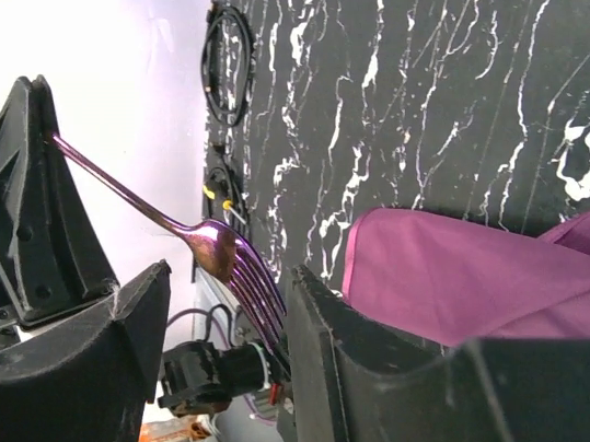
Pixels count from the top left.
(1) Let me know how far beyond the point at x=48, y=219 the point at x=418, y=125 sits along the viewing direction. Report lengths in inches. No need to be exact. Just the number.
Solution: 5
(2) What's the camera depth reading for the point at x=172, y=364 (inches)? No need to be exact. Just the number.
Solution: 22
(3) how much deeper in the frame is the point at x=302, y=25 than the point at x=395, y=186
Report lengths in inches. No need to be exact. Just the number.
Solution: 4
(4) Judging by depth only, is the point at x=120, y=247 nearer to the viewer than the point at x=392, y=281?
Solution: no
